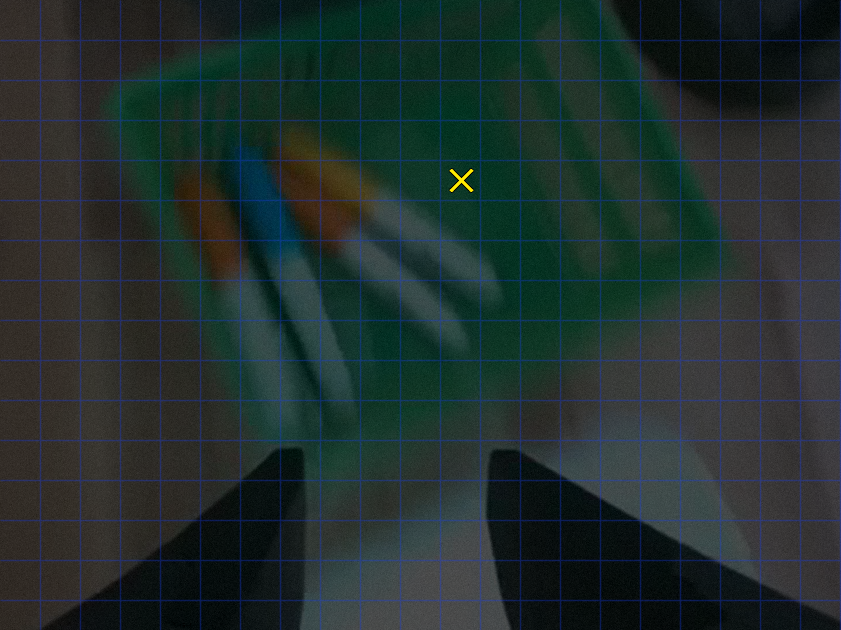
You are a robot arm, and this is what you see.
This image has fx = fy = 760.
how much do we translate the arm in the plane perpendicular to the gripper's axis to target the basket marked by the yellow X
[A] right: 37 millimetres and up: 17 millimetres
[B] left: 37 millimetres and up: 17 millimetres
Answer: A
